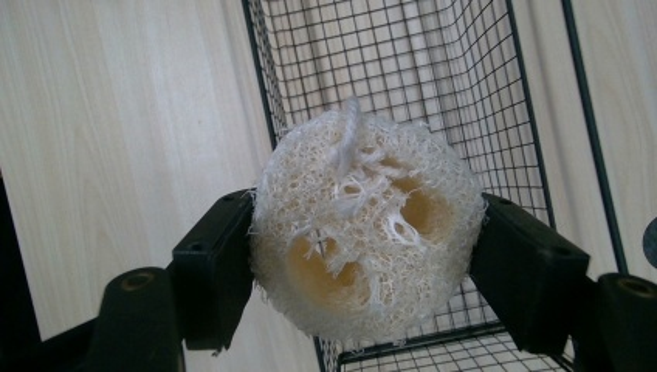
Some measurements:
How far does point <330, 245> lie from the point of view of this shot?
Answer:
about 7.3 centimeters
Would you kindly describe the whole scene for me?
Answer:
A black gripper is holding a round, off-white loofah with a fibrous surface and a short loop of white cord. Below it is a dark wire basket with mesh sides. The basket rests on a pale surface with a light wood grain.
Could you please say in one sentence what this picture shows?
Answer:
The picture shows a round loofah held between two black gripper fingers above a dark wire basket on a pale wood-grain surface.
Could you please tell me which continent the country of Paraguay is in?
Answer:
Paraguay is in South America.
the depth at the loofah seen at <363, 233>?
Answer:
about 7.0 centimeters
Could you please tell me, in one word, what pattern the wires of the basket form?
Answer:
Grid
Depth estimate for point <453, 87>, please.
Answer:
about 26.4 centimeters
